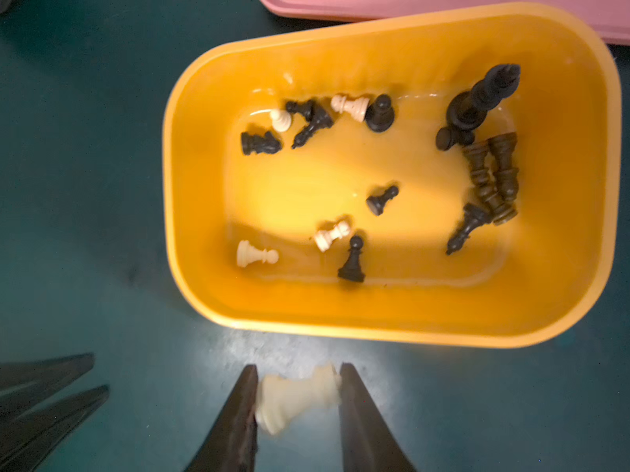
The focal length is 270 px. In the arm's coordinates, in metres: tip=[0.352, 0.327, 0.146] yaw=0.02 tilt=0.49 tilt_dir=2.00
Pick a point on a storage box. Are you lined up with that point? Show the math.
Storage box: pixel (398, 327)
Spot straight below the gripper: (292, 382)
Offset right in the picture ≈ 0.047 m
Offset up in the picture ≈ -0.001 m
Picture right, in the arm's axes = (cos(yaw), sin(yaw)) = (cos(0.02), sin(0.02)) = (1.000, 0.020)
Picture up, in the arm's axes = (-sin(yaw), cos(yaw)) = (-0.020, 1.000)
Move = offset right · picture right + offset up · picture up = 0.047 · (1.000, 0.020) + (-0.001) · (-0.020, 1.000) = (0.047, 0.000) m
Target = tip + move = (0.352, 0.327) + (0.047, 0.000) = (0.399, 0.327) m
Distance to move = √(0.047² + 0.000²) = 0.047 m
Lined up (within 0.02 m)? 0.047 ≥ 0.02, so no
